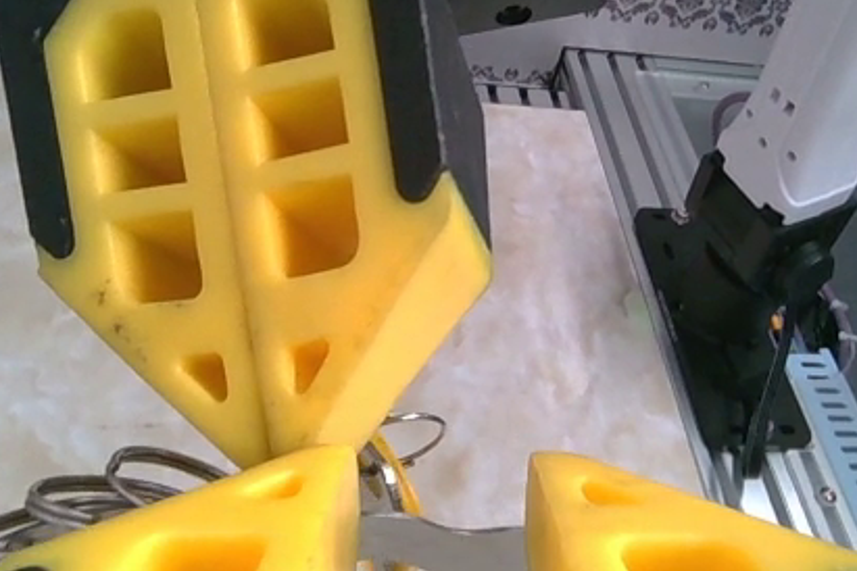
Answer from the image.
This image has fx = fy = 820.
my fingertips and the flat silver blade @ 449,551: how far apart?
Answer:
2.9 centimetres.
